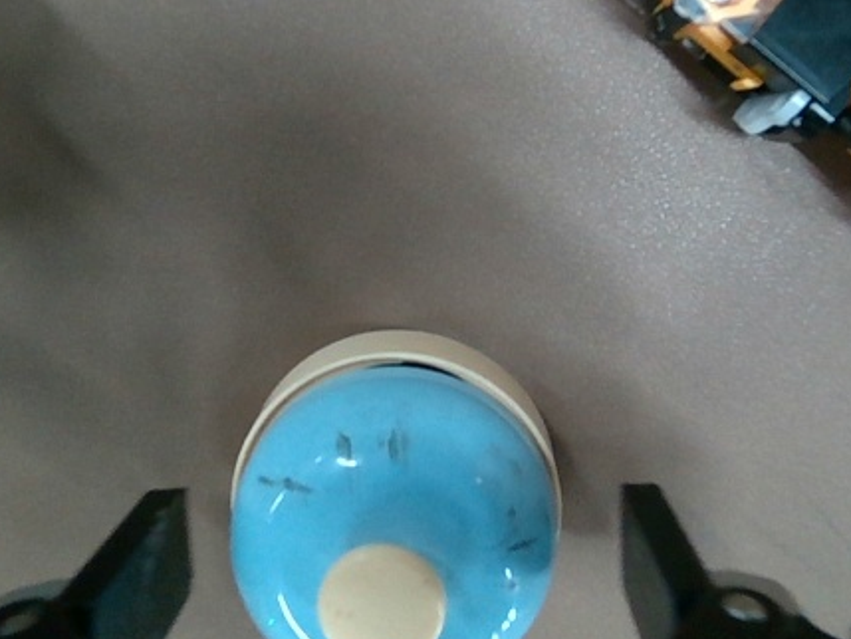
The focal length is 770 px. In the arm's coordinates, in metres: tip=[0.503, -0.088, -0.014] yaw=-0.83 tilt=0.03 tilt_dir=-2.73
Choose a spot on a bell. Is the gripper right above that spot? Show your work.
Bell: pixel (395, 528)
Where the gripper would land: (404, 502)
Error right in the picture ≈ 0.002 m
Error up in the picture ≈ 0.017 m (measured in the arm's xy plane; from this camera angle, the point appears below the landing spot)
Picture right, in the arm's axes = (cos(yaw), sin(yaw)) = (cos(-0.83), sin(-0.83)) = (0.675, -0.738)
Picture up, in the arm's axes = (-sin(yaw), cos(yaw)) = (0.738, 0.675)
Move = error right × picture right + error up × picture up = 0.002 × (0.675, -0.738) + 0.017 × (0.738, 0.675) = (0.014, 0.010) m
Target = tip + move = (0.503, -0.088) + (0.014, 0.010) = (0.517, -0.078) m
Length of the move = √(0.014² + 0.010²) = 0.017 m
Lined up (within 0.02 m)? 0.017 < 0.02, so yes
